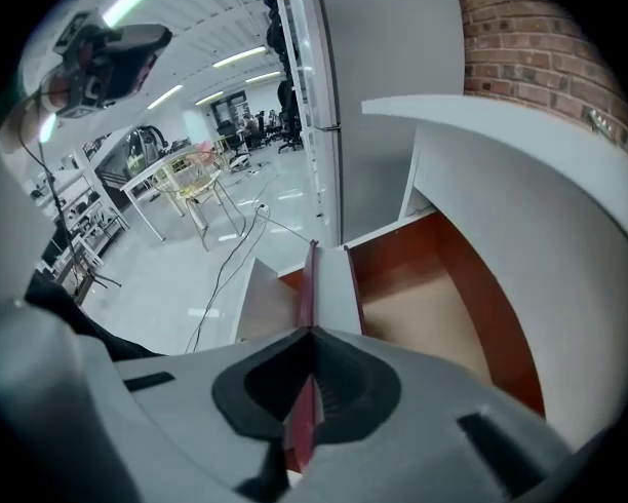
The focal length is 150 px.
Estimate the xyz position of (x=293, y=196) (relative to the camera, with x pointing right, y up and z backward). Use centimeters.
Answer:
(-20.6, 57.0, -154.2)

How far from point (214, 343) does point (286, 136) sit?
4.203m

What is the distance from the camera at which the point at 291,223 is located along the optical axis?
48.65 inches

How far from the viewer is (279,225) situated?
48.87 inches

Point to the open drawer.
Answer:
(432,320)

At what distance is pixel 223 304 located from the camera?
0.819m

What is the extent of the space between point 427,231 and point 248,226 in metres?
1.345

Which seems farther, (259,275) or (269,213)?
(269,213)

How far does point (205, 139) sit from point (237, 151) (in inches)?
47.26

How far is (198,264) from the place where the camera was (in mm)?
1069

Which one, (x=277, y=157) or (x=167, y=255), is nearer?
(x=167, y=255)

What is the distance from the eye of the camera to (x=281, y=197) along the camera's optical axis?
156.8 cm

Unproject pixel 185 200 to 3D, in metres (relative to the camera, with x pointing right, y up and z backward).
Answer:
(-0.949, 0.375, -0.912)

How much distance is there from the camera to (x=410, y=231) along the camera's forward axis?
7.74 inches

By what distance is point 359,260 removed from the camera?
0.232 metres

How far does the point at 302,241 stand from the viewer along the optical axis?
1.076 meters

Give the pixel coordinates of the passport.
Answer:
(309, 297)

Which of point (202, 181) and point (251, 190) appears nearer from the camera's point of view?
point (202, 181)

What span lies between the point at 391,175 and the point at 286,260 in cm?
74.5
